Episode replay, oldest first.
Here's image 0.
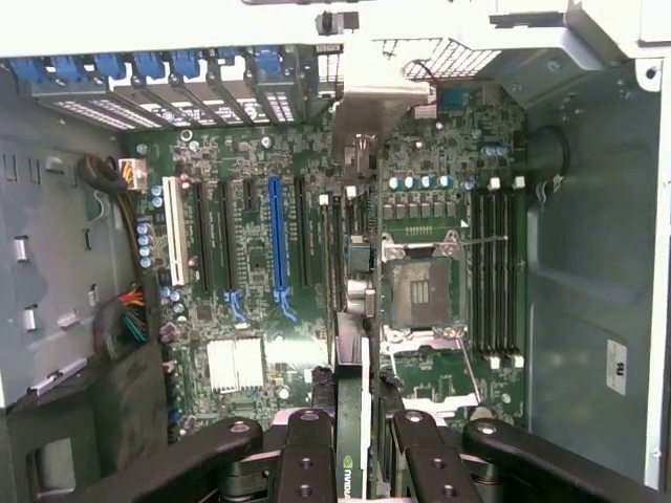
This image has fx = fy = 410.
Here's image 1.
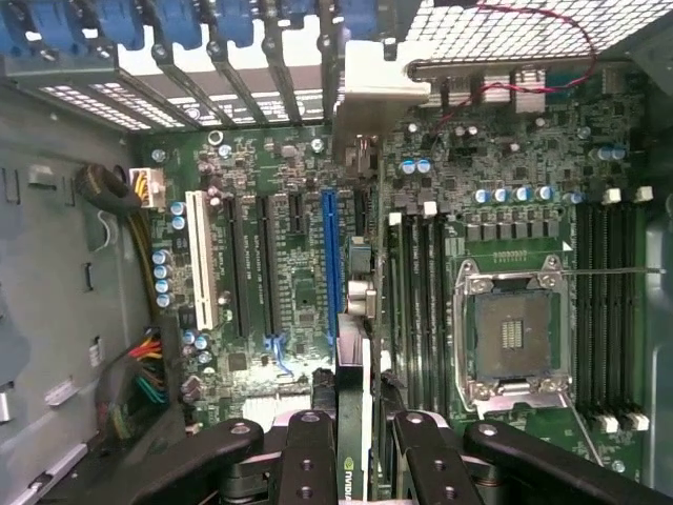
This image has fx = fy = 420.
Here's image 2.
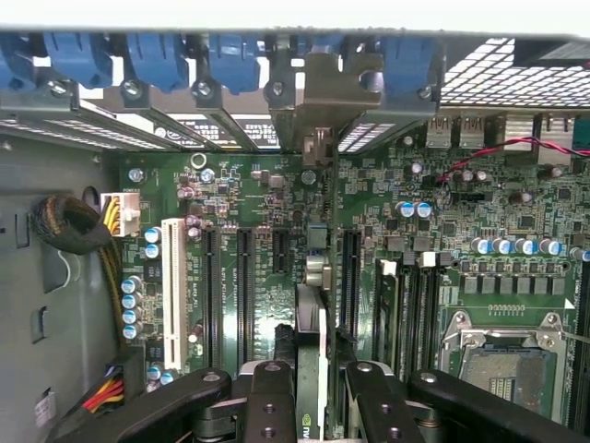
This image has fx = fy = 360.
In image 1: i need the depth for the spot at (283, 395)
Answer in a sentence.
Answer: From where the picture was taken, the spot at (283, 395) is about 273 mm away.
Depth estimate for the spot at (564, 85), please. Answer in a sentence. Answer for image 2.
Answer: From where the picture was taken, the spot at (564, 85) is about 137 mm away.
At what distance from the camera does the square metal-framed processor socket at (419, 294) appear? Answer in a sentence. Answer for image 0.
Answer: The photo places the square metal-framed processor socket at (419, 294) at a depth of 348 mm.
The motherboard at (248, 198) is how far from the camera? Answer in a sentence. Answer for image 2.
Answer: From where the picture was taken, the motherboard at (248, 198) is about 212 mm away.
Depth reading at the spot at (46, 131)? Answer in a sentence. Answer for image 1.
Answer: Along the camera's viewing axis, the spot at (46, 131) is 183 mm out.
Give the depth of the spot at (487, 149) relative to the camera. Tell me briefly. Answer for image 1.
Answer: The depth at the spot at (487, 149) is 263 mm.
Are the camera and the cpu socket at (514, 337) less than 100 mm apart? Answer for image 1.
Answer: no
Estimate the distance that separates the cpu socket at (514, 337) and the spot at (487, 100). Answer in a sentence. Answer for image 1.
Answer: Between the cpu socket at (514, 337) and the spot at (487, 100), the distance is 151 mm.
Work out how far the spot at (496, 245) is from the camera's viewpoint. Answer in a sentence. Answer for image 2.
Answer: In camera coordinates, the spot at (496, 245) has a depth of 211 mm.
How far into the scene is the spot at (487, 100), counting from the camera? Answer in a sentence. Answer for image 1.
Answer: The z-distance from the camera to the spot at (487, 100) is 232 mm.
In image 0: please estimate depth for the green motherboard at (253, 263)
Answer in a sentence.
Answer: Seen from the camera, the green motherboard at (253, 263) lies at a depth of 343 mm.
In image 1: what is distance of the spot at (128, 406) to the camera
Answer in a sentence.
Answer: From where the picture was taken, the spot at (128, 406) is about 216 mm away.
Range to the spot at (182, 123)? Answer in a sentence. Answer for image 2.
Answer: The camera sees the spot at (182, 123) at a depth of 130 mm.
